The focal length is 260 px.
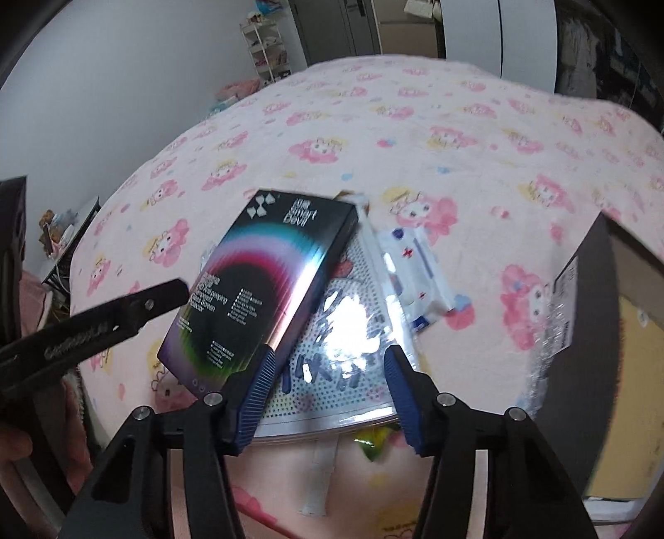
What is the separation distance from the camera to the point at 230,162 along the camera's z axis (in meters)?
0.42

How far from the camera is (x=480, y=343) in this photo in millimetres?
186

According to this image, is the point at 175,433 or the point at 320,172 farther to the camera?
the point at 320,172

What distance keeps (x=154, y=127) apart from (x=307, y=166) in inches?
75.09

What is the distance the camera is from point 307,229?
0.19 meters

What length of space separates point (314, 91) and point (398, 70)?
30.6 centimetres

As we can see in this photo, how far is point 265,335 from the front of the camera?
159mm

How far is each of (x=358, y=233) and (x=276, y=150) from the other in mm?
303

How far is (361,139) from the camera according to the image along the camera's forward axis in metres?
0.39

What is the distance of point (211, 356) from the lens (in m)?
0.16

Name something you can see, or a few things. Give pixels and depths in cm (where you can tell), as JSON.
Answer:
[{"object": "white strip", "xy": [320, 473], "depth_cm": 16.0}, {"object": "tan sheet", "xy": [631, 373]}, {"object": "shiny bead-pattern packet", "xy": [345, 344], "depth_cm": 16.4}, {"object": "yellow-green wrapper", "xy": [374, 444], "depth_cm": 15.4}, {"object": "small white wrapped pack", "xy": [415, 282], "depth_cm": 21.5}, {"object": "shelf rack", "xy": [270, 42]}]

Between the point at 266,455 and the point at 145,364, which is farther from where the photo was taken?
the point at 145,364

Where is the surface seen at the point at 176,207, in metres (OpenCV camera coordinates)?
(-0.263, -0.131, 0.371)

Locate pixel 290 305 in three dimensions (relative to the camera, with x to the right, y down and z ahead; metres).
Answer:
(-0.025, 0.015, 0.165)

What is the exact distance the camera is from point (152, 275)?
292 millimetres

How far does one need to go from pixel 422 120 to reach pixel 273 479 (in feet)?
1.90

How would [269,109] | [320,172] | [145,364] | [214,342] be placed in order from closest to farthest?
[214,342]
[145,364]
[320,172]
[269,109]

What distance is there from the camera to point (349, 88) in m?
0.57
